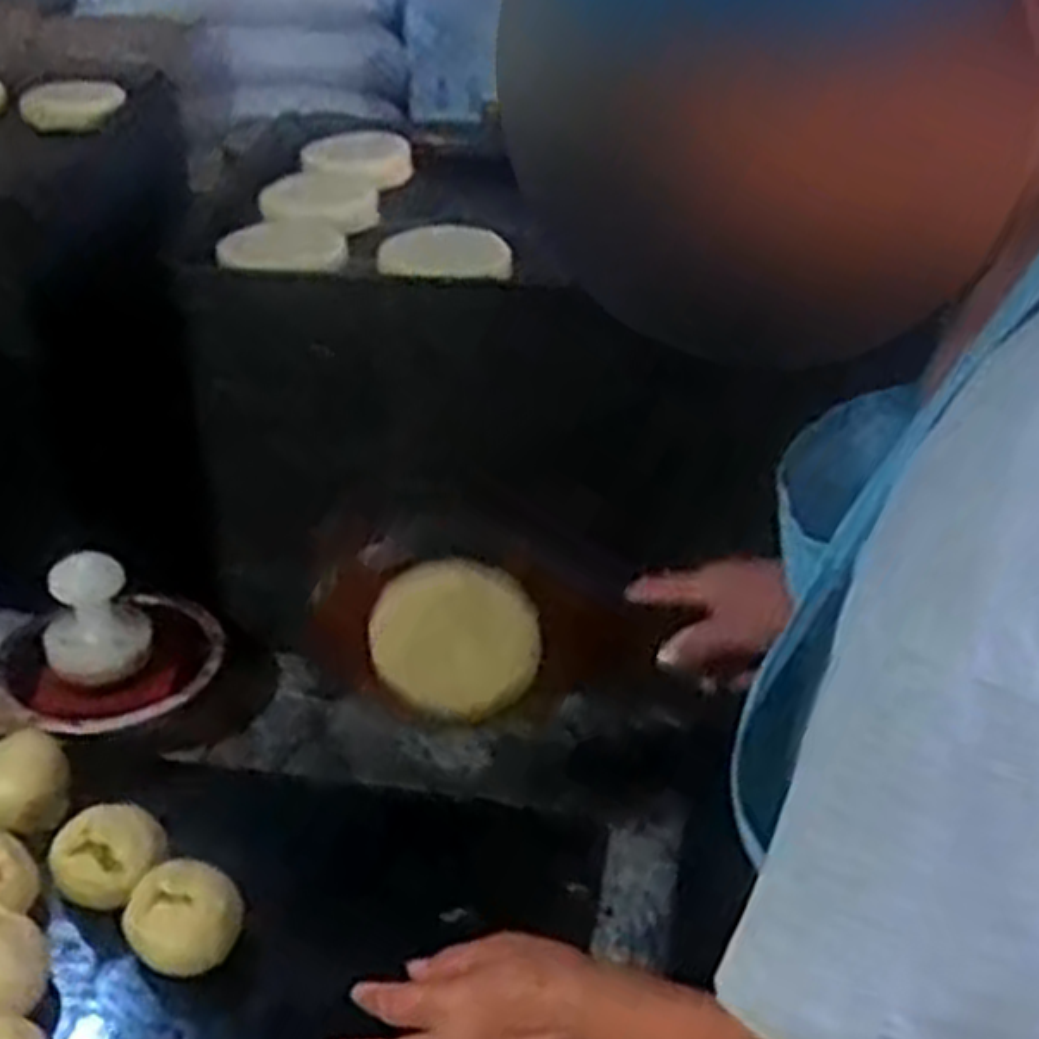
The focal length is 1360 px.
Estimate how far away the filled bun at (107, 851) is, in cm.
94.1
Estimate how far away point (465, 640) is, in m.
0.822
